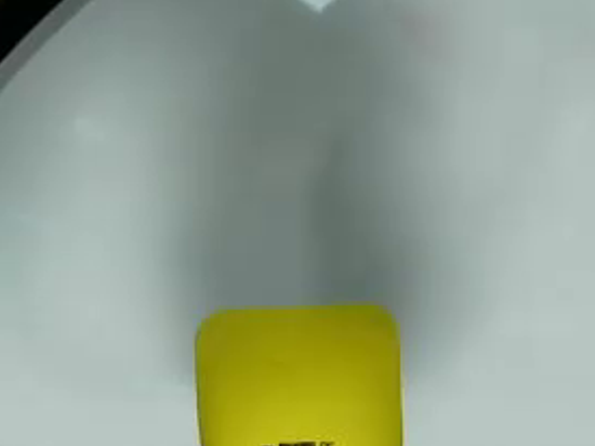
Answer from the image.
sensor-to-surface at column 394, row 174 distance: 18.8 cm
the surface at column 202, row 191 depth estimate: 18.4 cm
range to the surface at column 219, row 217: 18.2 cm
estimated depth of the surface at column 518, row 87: 20.1 cm
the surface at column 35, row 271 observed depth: 17.5 cm
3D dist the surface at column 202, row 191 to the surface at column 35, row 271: 8.1 cm
